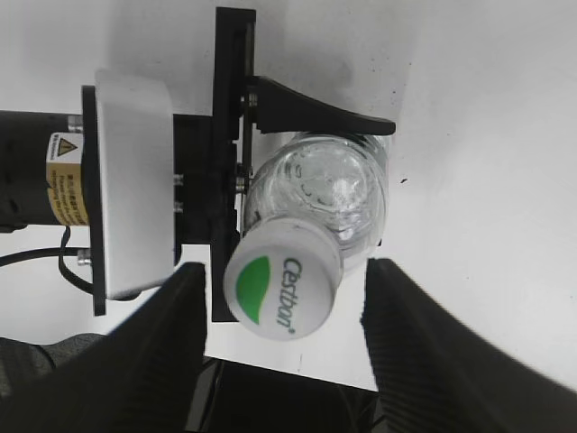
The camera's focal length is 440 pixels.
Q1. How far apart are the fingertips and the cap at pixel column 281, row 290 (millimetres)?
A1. 2 mm

